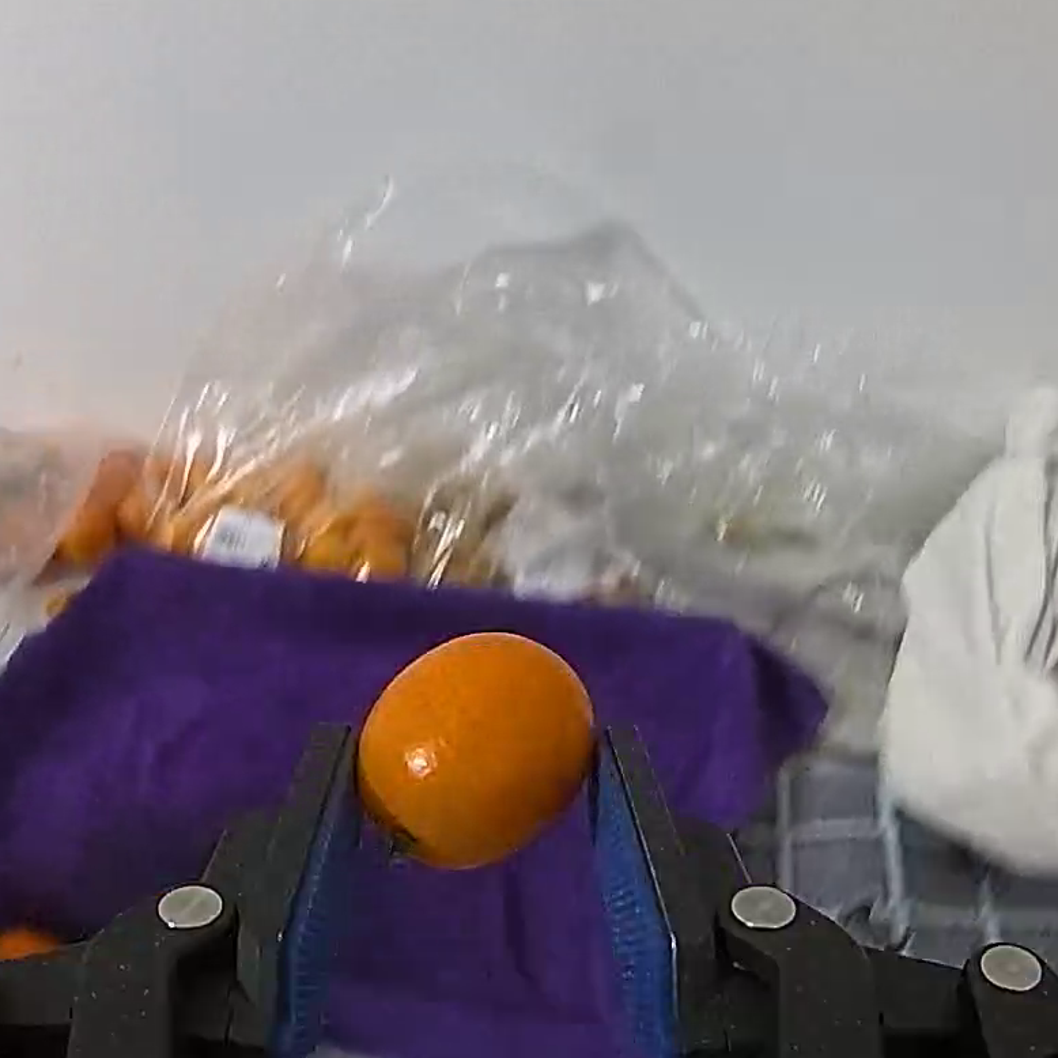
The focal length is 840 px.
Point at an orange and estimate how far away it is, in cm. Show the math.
Position in the image: (478, 741)
Edge pixels: (389, 830), (563, 662)
Size in pixels = √((563 - 389)² + (830 - 662)²) = 242 px
Physical size ≈ 3.3 cm
Distance = focal length × physical size / size in pixels = 840 × 3.3 / 242 = 11.5 cm
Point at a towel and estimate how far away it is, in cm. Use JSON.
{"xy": [161, 711], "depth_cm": 37.9}
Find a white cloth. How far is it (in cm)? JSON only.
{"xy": [1021, 711], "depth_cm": 25.0}
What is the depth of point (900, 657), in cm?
33.2
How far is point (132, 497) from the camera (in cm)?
51.8
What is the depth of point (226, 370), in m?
0.486
